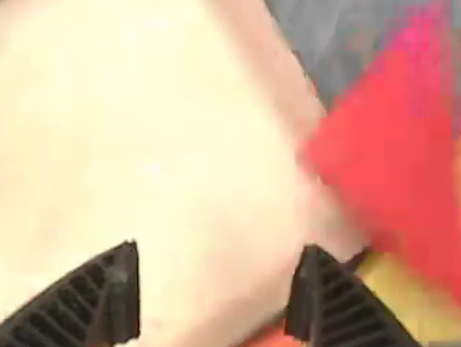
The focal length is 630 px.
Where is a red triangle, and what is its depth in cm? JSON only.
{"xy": [393, 123], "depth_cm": 18.9}
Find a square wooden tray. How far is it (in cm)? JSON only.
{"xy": [88, 88], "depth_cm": 17.8}
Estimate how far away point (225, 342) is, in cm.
18.5
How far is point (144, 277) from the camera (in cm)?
18.3
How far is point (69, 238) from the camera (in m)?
0.18
